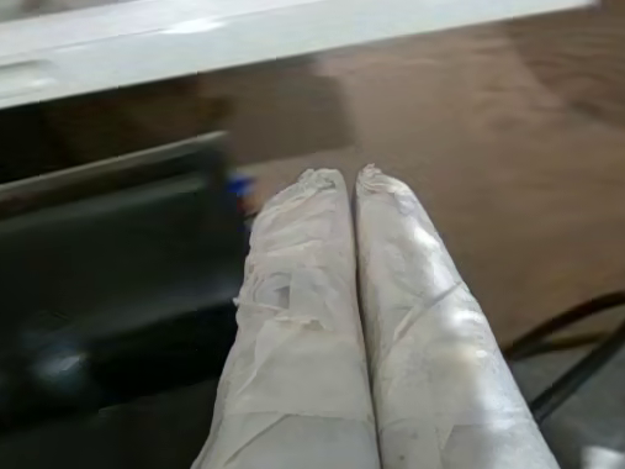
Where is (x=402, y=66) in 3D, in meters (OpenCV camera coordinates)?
(0.099, -0.186, 0.889)

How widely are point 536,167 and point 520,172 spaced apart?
0.021m

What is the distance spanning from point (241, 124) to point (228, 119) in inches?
0.58

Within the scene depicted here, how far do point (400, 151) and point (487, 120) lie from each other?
0.109 m

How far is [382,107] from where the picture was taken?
2.933 feet

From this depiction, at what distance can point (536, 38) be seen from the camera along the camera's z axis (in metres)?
0.918

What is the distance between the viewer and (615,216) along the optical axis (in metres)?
0.999

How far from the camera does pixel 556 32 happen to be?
0.924 metres

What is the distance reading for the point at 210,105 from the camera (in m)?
0.860

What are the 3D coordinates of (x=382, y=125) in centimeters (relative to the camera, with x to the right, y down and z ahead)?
(7.8, -12.1, 89.8)

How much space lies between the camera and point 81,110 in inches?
32.89

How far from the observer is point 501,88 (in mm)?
919

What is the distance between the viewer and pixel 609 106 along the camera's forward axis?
3.159 feet

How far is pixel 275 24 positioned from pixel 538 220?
0.722 metres

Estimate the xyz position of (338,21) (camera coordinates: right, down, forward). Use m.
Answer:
(0.010, -0.084, 0.316)

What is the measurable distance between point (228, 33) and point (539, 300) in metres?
0.776

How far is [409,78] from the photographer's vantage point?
35.17 inches
